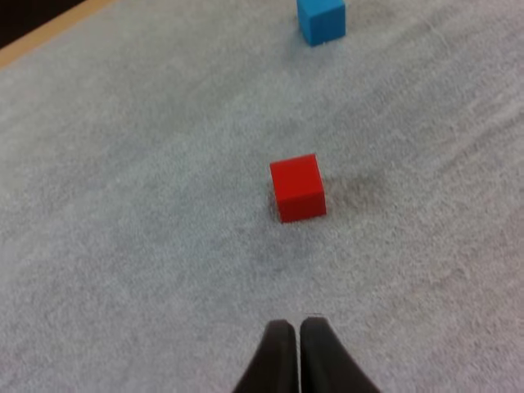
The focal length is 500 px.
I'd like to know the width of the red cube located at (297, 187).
~3.9 centimeters.
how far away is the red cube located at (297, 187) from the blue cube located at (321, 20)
~20.4 centimeters.
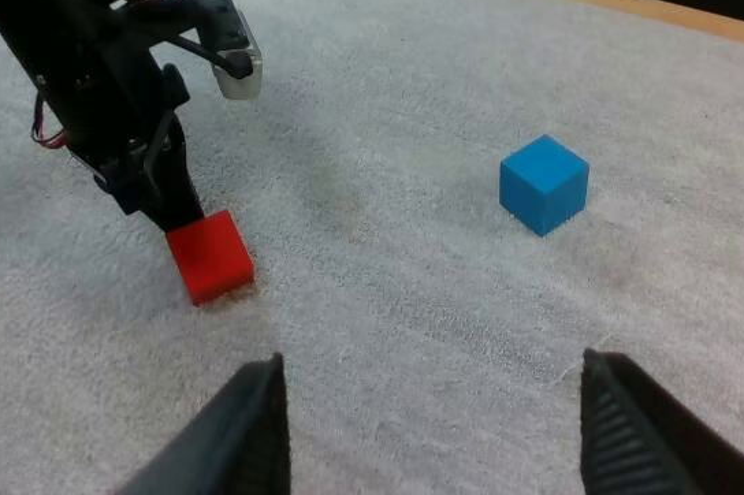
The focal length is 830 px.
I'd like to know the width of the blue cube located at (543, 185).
~5.6 centimeters.
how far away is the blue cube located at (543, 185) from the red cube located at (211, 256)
~20.8 centimeters.
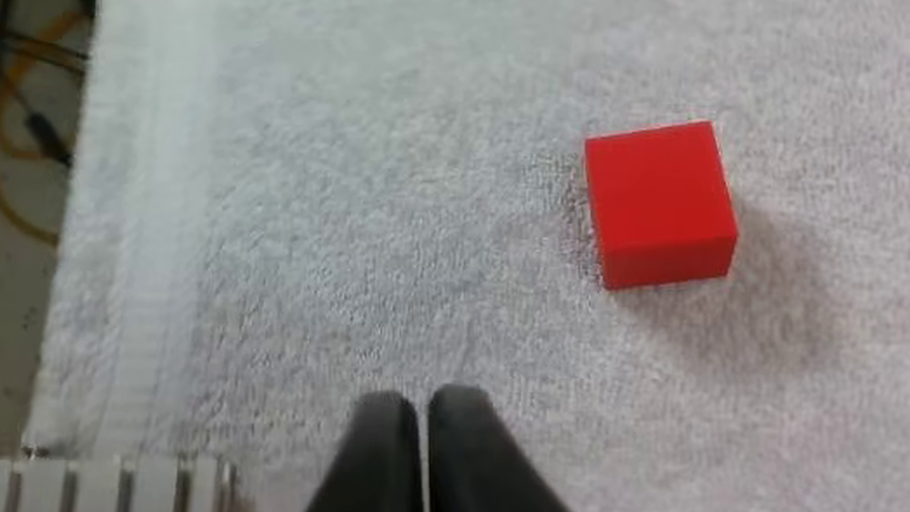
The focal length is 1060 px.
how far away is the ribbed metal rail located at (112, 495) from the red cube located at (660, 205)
~18.9 centimeters.
